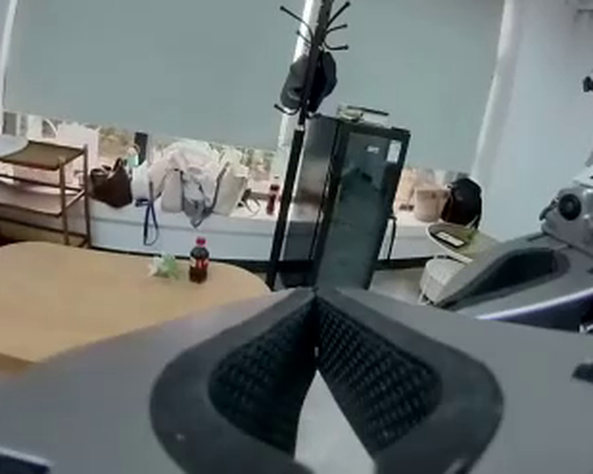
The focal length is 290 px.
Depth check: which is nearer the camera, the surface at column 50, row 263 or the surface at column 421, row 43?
surface at column 50, row 263

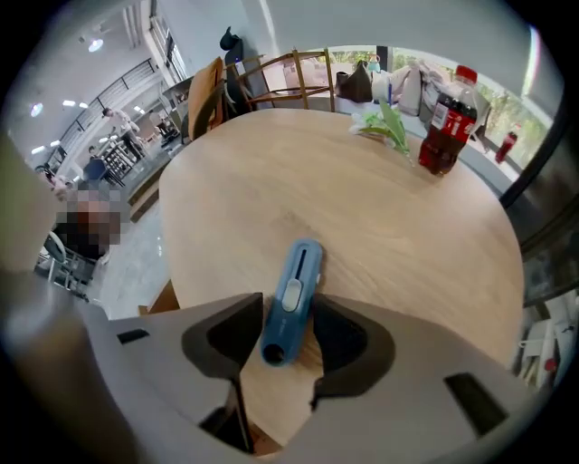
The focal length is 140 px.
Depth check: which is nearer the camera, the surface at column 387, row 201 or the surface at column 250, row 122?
surface at column 387, row 201

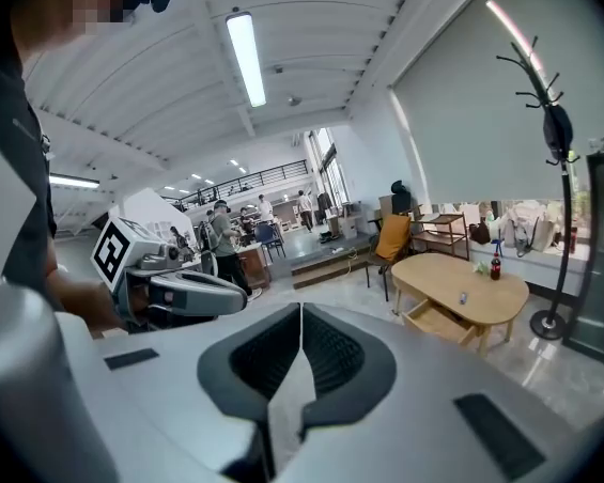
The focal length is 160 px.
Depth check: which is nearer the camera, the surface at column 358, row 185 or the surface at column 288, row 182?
surface at column 358, row 185

